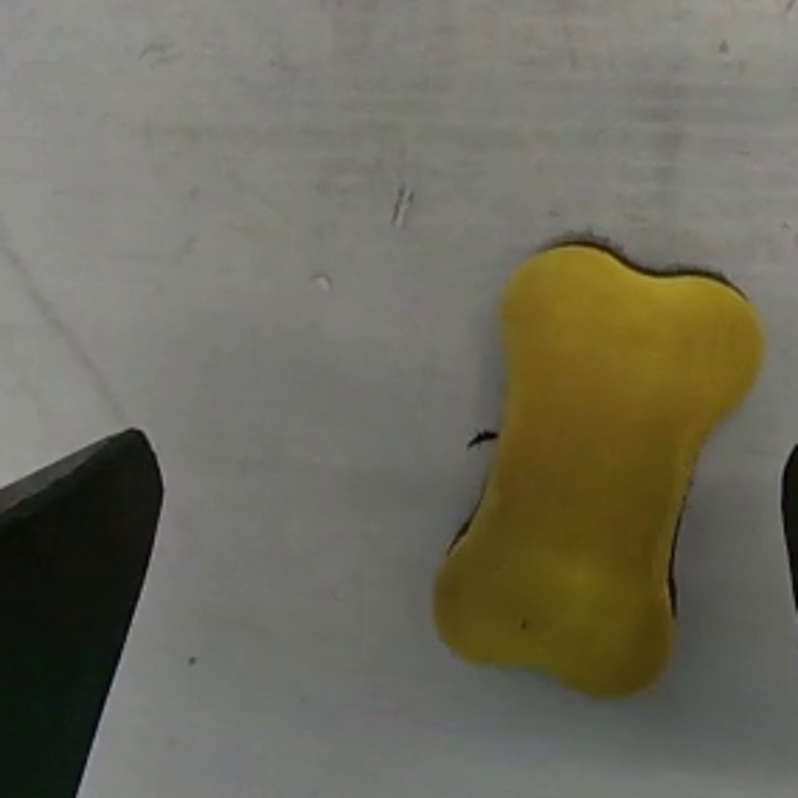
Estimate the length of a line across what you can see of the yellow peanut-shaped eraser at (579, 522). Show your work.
True size: about 6.8 cm
Endpoints: (539, 671), (647, 270)
Size in pixels = sqrt((647 - 539)^2 + (671 - 270)^2) = 415 px
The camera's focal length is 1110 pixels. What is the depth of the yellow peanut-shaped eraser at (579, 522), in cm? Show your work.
Depth = focal length * true size / size in pixels = 1110 * 6.8 / 415 = 18.2 cm
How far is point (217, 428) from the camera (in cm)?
20.0
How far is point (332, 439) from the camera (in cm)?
19.7
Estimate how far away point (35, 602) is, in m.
0.117
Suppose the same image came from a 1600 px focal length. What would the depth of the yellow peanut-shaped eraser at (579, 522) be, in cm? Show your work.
Depth = focal length * true size / size in pixels = 1600 * 6.8 / 415 = 26.2 cm
